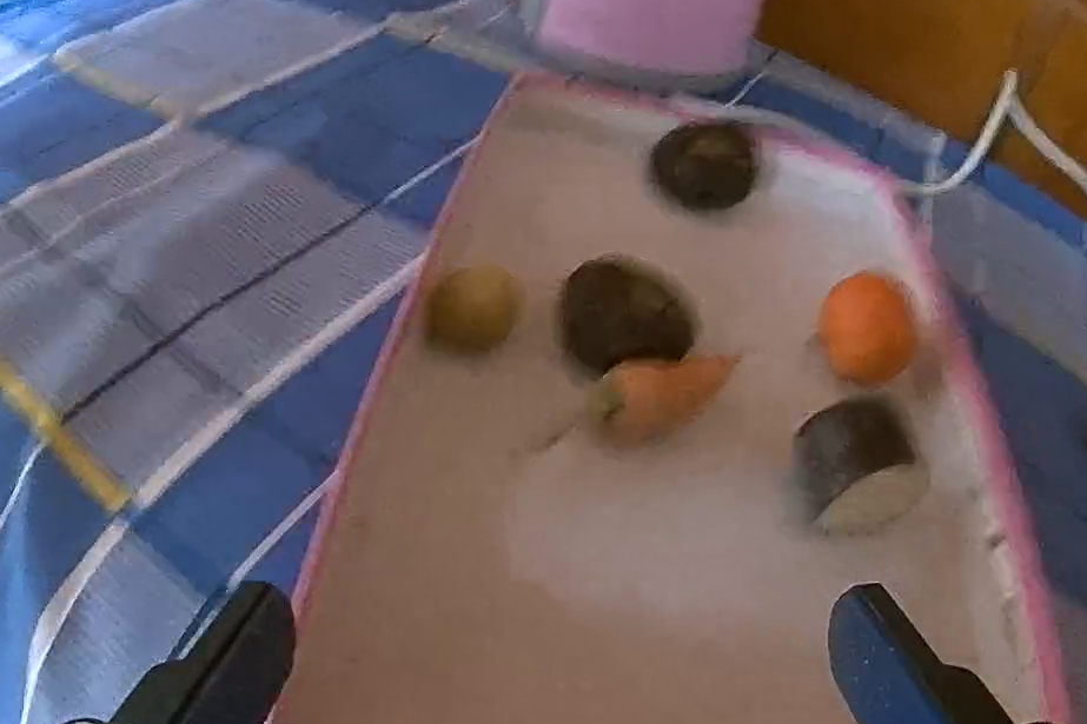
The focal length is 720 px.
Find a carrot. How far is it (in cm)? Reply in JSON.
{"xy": [640, 399], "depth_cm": 20.1}
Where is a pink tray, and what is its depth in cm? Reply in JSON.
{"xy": [568, 639], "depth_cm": 17.1}
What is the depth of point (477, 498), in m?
0.194
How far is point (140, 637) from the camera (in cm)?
15.2
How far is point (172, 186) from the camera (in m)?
0.269
